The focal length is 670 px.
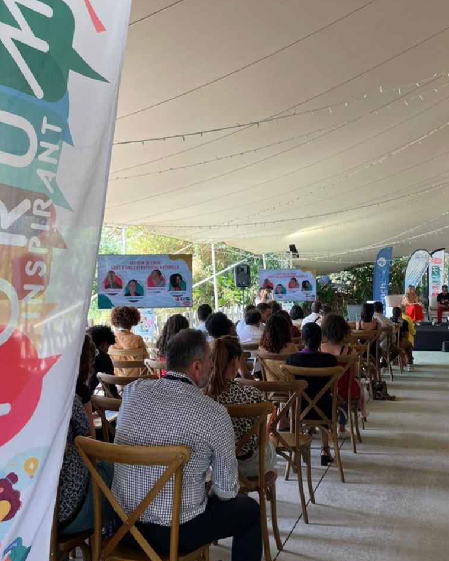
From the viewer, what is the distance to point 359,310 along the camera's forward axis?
18126mm

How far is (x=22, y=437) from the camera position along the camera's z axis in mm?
1429

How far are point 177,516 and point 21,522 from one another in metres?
0.81

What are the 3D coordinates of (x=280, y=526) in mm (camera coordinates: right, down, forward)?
(299, 1319, 3652)

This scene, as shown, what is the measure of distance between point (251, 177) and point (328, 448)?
4.49 metres

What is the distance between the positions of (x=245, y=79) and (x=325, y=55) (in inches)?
23.2

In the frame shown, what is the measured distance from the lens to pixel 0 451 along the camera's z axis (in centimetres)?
139

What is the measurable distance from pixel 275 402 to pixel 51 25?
3522 millimetres

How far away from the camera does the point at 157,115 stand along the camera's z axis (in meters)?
5.07

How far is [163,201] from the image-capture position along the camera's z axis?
9.07 meters

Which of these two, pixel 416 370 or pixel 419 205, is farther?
pixel 419 205

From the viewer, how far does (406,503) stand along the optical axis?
156 inches

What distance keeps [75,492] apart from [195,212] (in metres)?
8.40

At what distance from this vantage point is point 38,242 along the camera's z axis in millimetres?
1408

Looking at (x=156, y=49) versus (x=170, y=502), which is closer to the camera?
(x=170, y=502)

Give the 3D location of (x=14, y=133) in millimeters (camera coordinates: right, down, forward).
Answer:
(-416, -292, 1327)

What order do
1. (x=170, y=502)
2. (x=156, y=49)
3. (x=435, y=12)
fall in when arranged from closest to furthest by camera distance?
(x=170, y=502)
(x=156, y=49)
(x=435, y=12)

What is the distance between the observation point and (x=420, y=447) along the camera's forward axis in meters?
5.28

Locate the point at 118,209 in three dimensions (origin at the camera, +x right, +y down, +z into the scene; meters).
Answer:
(-1.42, -0.95, 8.99)

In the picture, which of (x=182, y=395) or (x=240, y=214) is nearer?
(x=182, y=395)

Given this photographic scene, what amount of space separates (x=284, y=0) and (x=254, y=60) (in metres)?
0.78

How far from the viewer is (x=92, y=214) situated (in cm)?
156

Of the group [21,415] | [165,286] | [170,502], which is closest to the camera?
[21,415]
